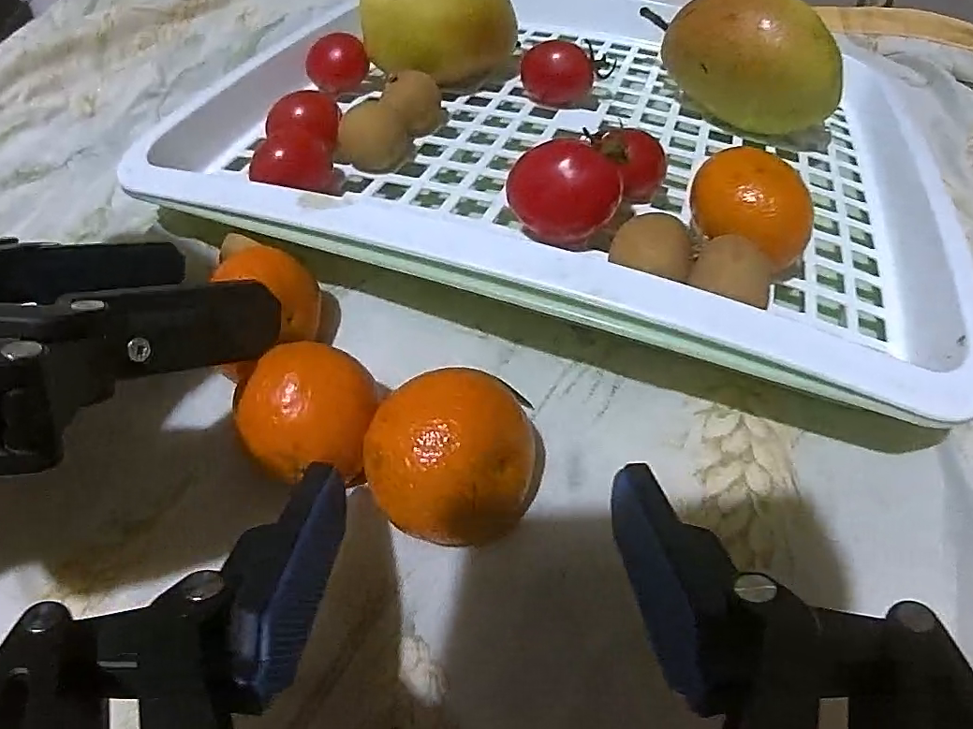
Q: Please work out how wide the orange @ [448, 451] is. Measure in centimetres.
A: Best guess: 3.7 cm.
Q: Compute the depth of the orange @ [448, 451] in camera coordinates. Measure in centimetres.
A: It's roughly 11.3 cm from the lens.
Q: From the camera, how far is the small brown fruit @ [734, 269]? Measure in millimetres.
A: About 140 mm from the camera.
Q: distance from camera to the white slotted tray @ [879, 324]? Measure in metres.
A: 0.155 m.
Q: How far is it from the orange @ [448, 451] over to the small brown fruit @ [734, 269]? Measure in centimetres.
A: About 8.8 cm, straight-line.
